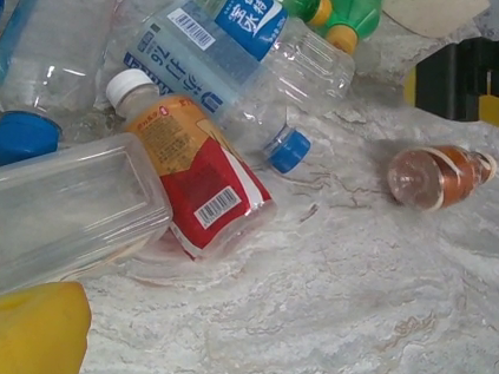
Q: Working left-to-right across the frame, which of the blue cap at x=24, y=135 and the white cap at x=129, y=79 gets handled last, the blue cap at x=24, y=135 or the white cap at x=129, y=79?
A: the white cap
Q: If a pointer landed on the white cap at x=129, y=79 when it was meant for the blue cap at x=24, y=135, which direction would correct it, left or right?
A: left
